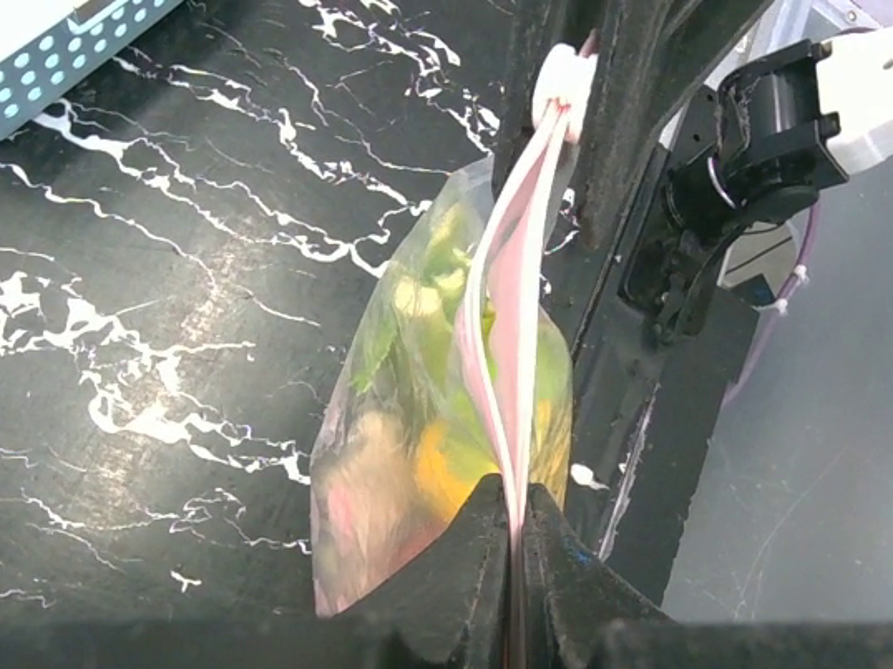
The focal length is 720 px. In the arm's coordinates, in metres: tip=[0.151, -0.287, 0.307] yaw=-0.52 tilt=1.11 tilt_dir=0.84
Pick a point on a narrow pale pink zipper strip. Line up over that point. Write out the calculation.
Narrow pale pink zipper strip: at (493, 332)
Going straight down, the gripper lands at: (320, 522)
Gap right in the image ≈ -0.014 m, after correcting for the viewing angle (in raw pixels, the point is right of the landing spot)
Gap up in the image ≈ 0.027 m
Image right, in the arm's axes = (cos(yaw), sin(yaw)) = (cos(-0.52), sin(-0.52)) = (0.868, -0.497)
Image up, in the arm's axes = (-sin(yaw), cos(yaw)) = (0.497, 0.868)
Move = gap right × image right + gap up × image up = -0.014 × (0.868, -0.497) + 0.027 × (0.497, 0.868) = (0.001, 0.030) m
Target = tip + move = (0.151, -0.287) + (0.001, 0.030) = (0.152, -0.257) m
Distance to move = √(0.001² + 0.030²) = 0.030 m
Already lined up (within 0.02 m)? 0.030 ≥ 0.02, so no
